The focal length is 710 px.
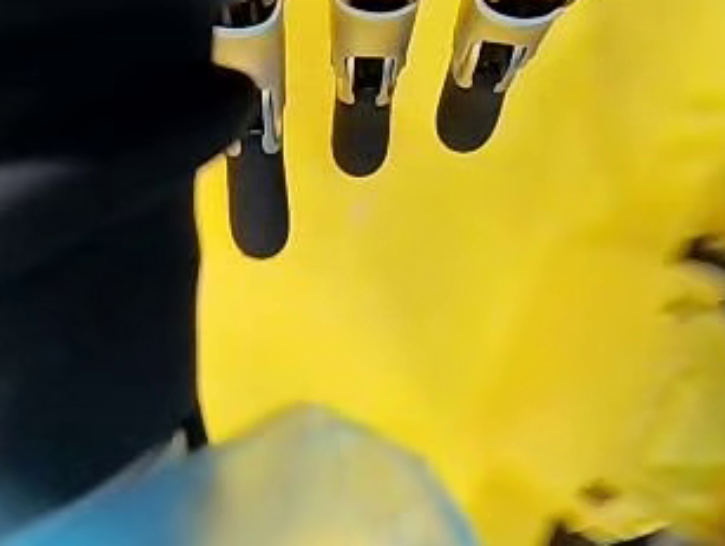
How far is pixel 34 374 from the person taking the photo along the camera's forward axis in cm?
7.4

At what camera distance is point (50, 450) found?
0.269ft

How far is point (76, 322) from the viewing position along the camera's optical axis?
73mm

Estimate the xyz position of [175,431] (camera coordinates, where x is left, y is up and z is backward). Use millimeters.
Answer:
(25, -21, -96)

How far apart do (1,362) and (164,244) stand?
0.065ft

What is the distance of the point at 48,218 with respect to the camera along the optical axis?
0.202 feet

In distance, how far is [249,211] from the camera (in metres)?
0.159

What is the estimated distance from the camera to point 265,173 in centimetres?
15.1

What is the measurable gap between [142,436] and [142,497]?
12 millimetres

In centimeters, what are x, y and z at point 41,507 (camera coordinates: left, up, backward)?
(3.8, -2.8, -8.6)

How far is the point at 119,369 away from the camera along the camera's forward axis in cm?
8.2

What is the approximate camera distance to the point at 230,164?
15.0 centimetres

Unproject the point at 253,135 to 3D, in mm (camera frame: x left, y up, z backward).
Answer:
(22, 28, -140)

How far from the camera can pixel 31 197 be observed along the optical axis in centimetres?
5.9
